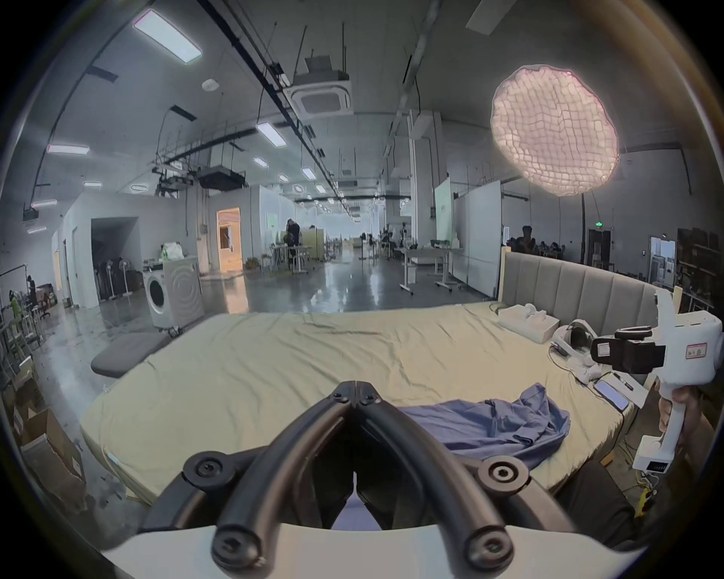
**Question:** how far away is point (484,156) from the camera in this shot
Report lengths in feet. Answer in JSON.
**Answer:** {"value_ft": 19.3}

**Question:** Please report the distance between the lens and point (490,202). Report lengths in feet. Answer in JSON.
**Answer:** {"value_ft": 8.8}

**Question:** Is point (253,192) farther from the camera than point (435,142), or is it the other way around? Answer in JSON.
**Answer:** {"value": "point (253,192)"}

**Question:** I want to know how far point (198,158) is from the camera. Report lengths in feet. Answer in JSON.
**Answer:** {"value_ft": 15.7}

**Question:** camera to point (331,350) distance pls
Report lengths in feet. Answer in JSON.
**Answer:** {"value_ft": 2.6}

